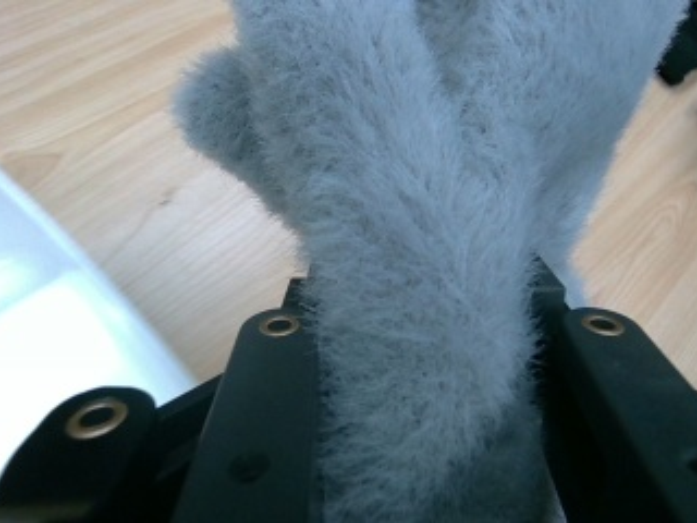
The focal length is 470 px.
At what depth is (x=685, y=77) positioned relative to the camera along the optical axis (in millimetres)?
407

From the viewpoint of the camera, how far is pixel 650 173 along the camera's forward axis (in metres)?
0.372

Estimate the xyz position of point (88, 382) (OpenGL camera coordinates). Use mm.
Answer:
(-135, -63, -254)

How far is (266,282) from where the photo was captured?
0.290m

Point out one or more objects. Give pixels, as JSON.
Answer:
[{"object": "fur", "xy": [432, 271]}]

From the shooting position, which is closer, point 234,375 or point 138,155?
point 234,375

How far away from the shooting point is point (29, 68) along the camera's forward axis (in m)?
0.316

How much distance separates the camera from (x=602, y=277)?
329mm

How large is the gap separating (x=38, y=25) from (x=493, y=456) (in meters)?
0.392

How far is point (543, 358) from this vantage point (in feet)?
0.261

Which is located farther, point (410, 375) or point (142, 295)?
point (142, 295)

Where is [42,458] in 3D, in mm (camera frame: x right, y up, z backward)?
(-34, -22, -55)

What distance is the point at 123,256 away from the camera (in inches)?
11.11

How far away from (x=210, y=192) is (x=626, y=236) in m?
0.302

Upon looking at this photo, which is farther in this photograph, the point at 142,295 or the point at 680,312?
the point at 680,312

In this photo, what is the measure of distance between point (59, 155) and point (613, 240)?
0.379 meters

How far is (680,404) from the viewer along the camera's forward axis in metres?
0.056
